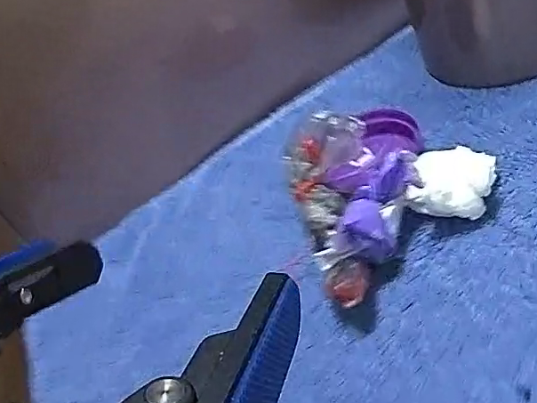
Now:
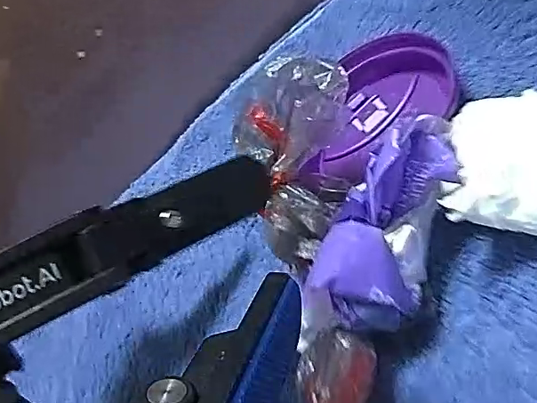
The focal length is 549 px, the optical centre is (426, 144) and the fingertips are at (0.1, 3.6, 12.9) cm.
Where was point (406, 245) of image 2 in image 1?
[391, 214]
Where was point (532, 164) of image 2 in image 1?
[461, 181]
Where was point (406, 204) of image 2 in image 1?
[393, 194]
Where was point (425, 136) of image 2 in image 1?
[404, 162]
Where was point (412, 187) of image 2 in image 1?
[397, 185]
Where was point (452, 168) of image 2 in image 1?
[416, 179]
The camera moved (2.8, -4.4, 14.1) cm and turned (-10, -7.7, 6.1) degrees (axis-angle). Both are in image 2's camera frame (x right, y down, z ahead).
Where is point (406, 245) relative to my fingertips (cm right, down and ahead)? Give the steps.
In image 1: (391, 214)
Lens distortion: small
Corrected for the turn = (391, 214) rotated by (10, 7.7, -6.1) degrees = (467, 117)
Parallax in y = 117 − 245 = -128 px
Pixels from centre = 117 − 144 = -27 px
Depth = (focal length × move down − pixels from centre × move ahead) / parallax = (549 × (-4.4) − (-27) × 14.1) / (-128) = (-2415.6 − (-380.7)) / (-128) = -2034.9 / (-128) = 15.9 cm
Right of the camera = (x − centre x) × depth / focal length = (406 − 426) × 15.9 / 549 = -0.6 cm
Down from the camera = (y − centre y) × depth / focal length = (245 − 144) × 15.9 / 549 = 2.9 cm
From the fingertips = (right, down, depth) − fingertips = (-0.6, 2.9, 15.9) − (0.1, 3.6, 12.9) = (-0.7, -0.7, 3.0) cm
Is that point where the fingertips would close? no
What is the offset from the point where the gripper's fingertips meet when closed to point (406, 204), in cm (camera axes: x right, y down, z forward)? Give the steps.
In image 1: (393, 194)
Lens distortion: small
Corrected for the turn = (393, 194) rotated by (10, 7.7, -6.1) degrees = (467, 97)
Parallax in y = 97 − 204 = -107 px
Pixels from centre = 97 − 144 = -47 px
Depth = (focal length × move down − pixels from centre × move ahead) / parallax = (549 × (-4.4) − (-47) × 14.1) / (-107) = (-2415.6 − (-662.7)) / (-107) = -1752.9 / (-107) = 16.4 cm
Right of the camera = (x − centre x) × depth / focal length = (406 − 426) × 16.4 / 549 = -0.6 cm
Down from the camera = (y − centre y) × depth / focal length = (204 − 144) × 16.4 / 549 = 1.8 cm
From the fingertips = (right, down, depth) − fingertips = (-0.6, 1.8, 16.4) − (0.1, 3.6, 12.9) = (-0.7, -1.8, 3.5) cm
Is that point where the fingertips would close? no
